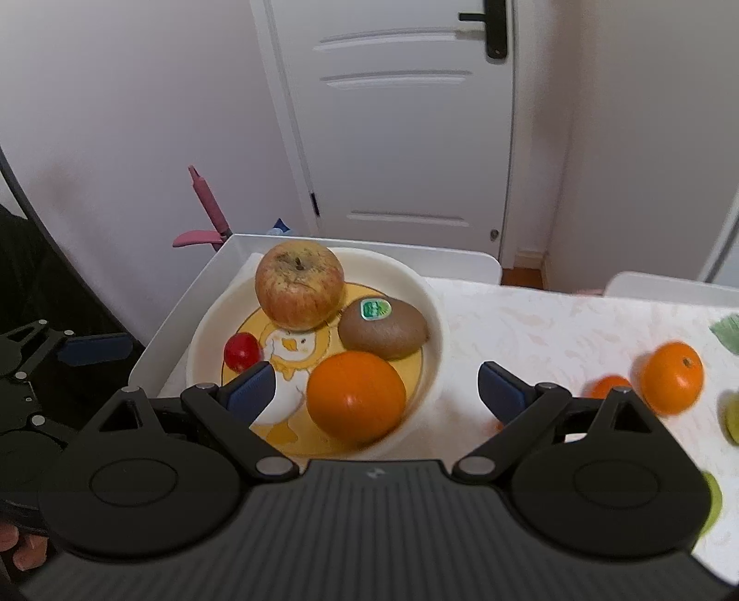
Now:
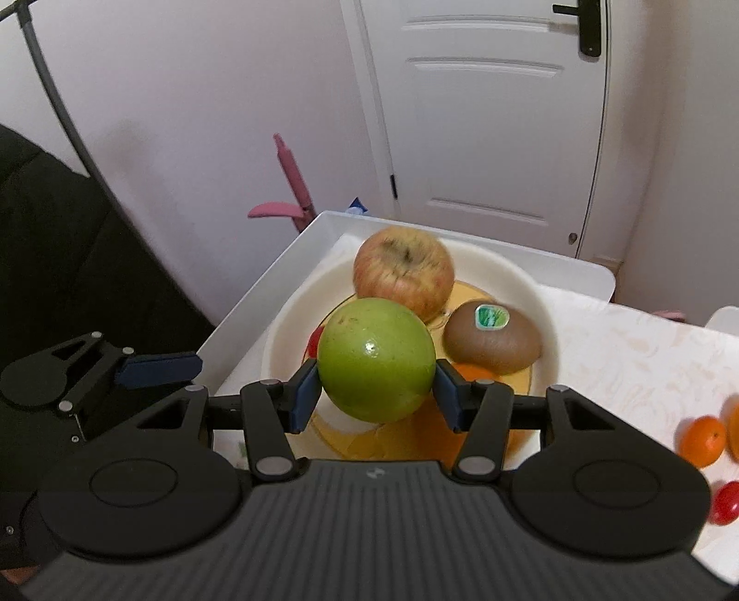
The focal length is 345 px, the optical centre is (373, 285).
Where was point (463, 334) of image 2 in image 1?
[353, 327]
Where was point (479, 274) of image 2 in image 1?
[369, 274]
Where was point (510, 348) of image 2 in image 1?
[395, 334]
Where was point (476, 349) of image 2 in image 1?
[364, 338]
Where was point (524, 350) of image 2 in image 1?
[410, 335]
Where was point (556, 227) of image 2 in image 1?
[476, 226]
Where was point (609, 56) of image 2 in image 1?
[516, 56]
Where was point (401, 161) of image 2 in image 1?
[320, 179]
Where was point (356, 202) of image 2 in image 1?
[279, 223]
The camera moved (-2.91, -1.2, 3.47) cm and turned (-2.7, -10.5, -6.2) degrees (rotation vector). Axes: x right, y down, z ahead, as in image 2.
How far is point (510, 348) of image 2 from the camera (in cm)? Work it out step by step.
Same point in image 1: (395, 334)
Lens distortion: too large to triangulate
Depth ~ 19.5 cm
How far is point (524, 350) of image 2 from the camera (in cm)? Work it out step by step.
Same point in image 1: (410, 335)
Lens distortion: too large to triangulate
Depth ~ 19.6 cm
